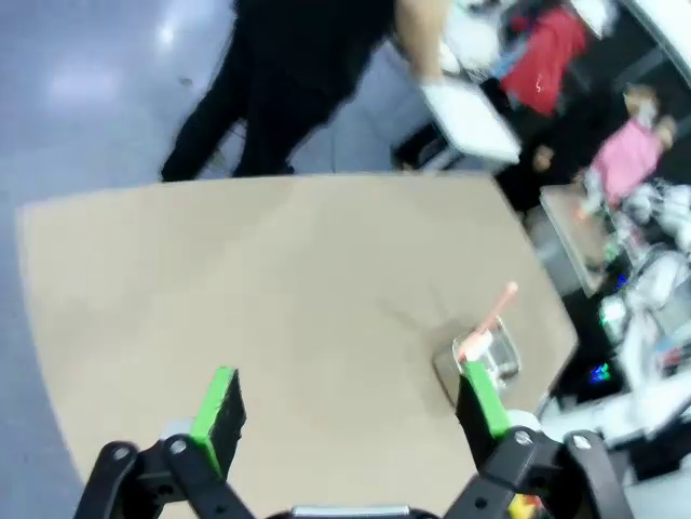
Work out how far the spot at pixel (x=415, y=446) is from the camera's viewpoint. Give it in inches. Reply in plain English. Roughly 20.6 in from the viewpoint.
Between the spot at pixel (x=222, y=233) and the spot at pixel (x=415, y=446), how far is it (inches)? Reply in plain English. ~15.8 in
What depth does the camera see the spot at pixel (x=380, y=433) at (inches)? Reply in plain English. Maybe 19.7 in.
How far are the spot at pixel (x=551, y=380) and the spot at pixel (x=175, y=52) from each other (inches)? Reply in plain English. Looks like 89.6 in.
Less than 8 in from the camera: is that where the spot at pixel (x=222, y=233) is? Answer yes or no. No
